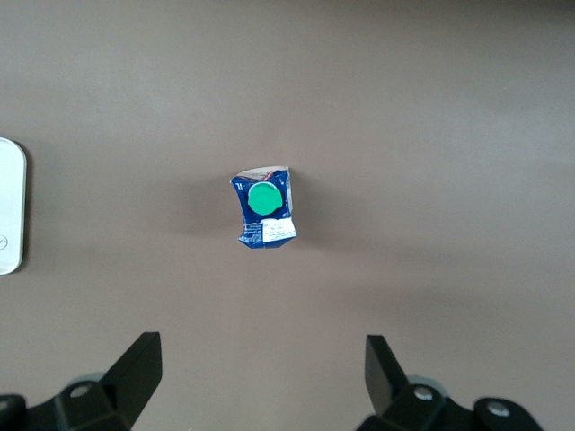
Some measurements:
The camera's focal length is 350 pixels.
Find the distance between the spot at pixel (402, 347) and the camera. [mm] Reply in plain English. Judging by eye, the spot at pixel (402, 347) is 594 mm from the camera.
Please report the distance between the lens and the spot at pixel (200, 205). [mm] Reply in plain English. Looking through the camera, the spot at pixel (200, 205) is about 554 mm away.
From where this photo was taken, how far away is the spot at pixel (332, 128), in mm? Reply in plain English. The distance from the camera to the spot at pixel (332, 128) is 534 mm.
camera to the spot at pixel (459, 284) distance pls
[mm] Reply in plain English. Seen from the camera, the spot at pixel (459, 284) lies at a depth of 576 mm.
